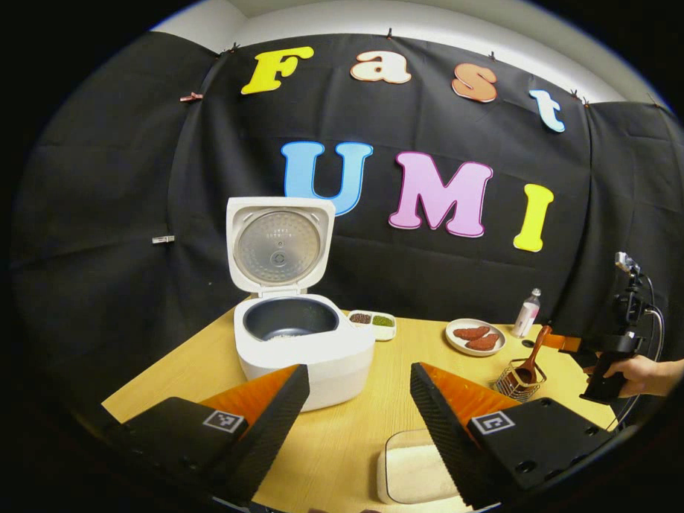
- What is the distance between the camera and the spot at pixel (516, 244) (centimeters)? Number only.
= 71.7
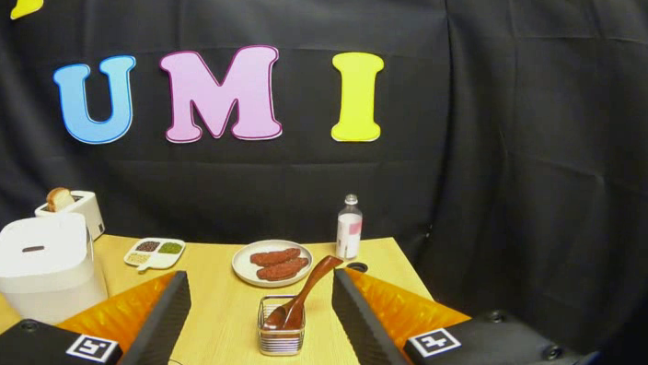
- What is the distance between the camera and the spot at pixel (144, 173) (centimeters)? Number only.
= 80.6
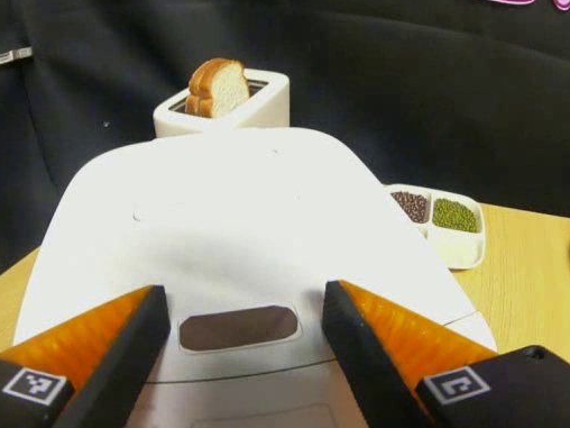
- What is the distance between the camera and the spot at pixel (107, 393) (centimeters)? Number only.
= 8.5
